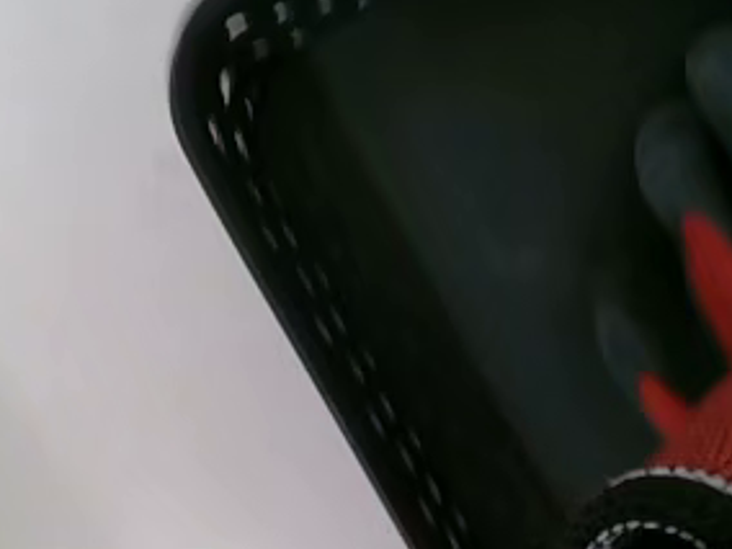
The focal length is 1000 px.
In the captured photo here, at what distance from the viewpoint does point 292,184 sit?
26.7 cm

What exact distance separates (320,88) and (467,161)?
0.042 metres

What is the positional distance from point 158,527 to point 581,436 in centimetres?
12.0

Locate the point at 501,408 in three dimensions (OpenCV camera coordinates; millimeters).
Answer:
(36, 36, 262)

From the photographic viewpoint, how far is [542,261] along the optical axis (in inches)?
10.29

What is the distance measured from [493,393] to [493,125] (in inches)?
2.71

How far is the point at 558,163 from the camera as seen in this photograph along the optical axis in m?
0.261

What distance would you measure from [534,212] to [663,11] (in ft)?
0.188

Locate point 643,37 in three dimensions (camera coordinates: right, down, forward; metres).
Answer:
(0.069, -0.058, 0.257)

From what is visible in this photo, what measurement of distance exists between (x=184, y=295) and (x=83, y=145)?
0.048 m

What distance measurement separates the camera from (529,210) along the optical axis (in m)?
0.262

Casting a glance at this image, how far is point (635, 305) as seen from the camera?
0.255 meters

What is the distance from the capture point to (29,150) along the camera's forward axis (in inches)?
11.01

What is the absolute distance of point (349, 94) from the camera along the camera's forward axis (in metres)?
0.266

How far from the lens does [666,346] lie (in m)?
0.249

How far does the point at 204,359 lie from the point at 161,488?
0.039 meters

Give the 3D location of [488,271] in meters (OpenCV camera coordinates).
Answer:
(0.032, 0.000, 0.263)

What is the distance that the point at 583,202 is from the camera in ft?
0.853
